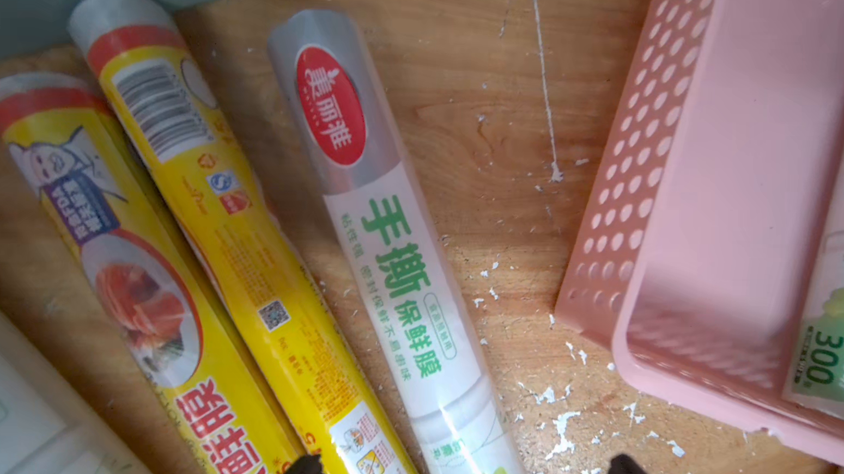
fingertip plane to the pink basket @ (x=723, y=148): 7.8 inches
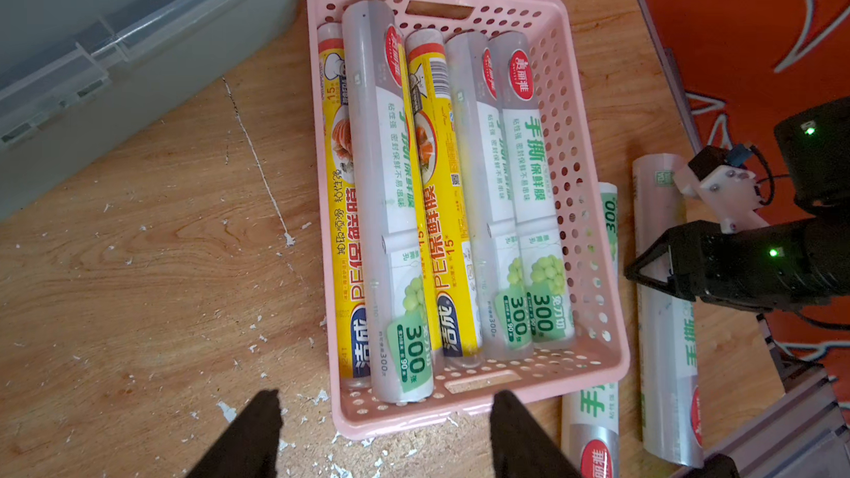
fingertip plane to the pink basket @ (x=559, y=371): 5.5 inches
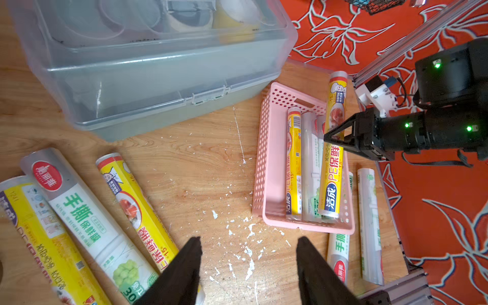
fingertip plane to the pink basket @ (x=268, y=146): 11.7 inches
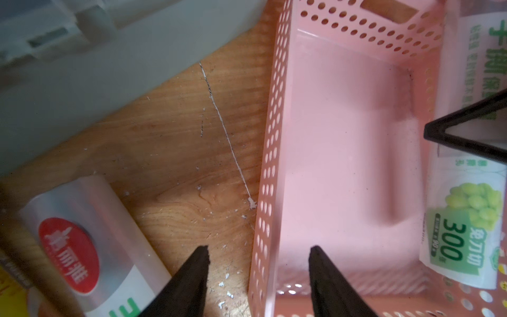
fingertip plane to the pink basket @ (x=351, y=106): 6.9 inches
